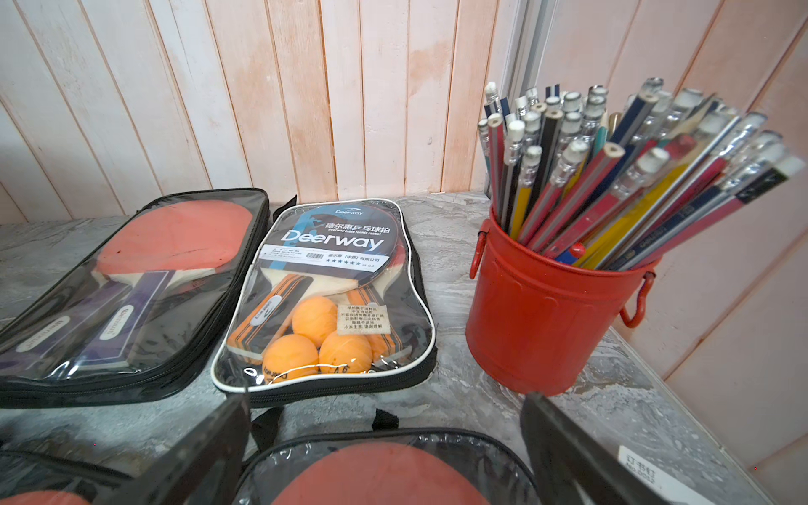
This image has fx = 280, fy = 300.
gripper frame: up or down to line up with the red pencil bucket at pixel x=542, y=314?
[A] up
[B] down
[B] down
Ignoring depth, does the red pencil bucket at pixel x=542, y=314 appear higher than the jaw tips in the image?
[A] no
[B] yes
[B] yes
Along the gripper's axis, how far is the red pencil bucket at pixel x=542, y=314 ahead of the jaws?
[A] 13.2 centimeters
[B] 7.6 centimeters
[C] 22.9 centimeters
[B] 7.6 centimeters
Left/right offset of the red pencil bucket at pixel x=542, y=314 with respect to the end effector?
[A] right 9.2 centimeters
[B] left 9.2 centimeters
[A] right 9.2 centimeters
